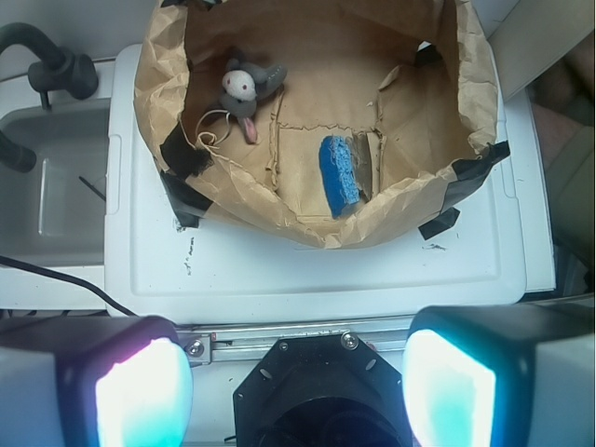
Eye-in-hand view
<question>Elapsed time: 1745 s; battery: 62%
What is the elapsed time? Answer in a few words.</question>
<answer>1745 s</answer>
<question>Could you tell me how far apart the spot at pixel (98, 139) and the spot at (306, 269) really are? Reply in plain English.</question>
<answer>From the spot at pixel (98, 139) to the spot at (306, 269) it is 26.8cm.</answer>
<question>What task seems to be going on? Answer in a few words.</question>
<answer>Picking items from a bag.</answer>
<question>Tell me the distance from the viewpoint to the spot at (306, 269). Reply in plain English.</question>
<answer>The distance from the camera to the spot at (306, 269) is 29.6cm.</answer>
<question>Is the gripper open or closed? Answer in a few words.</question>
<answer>It is open.</answer>
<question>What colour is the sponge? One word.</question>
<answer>Blue</answer>
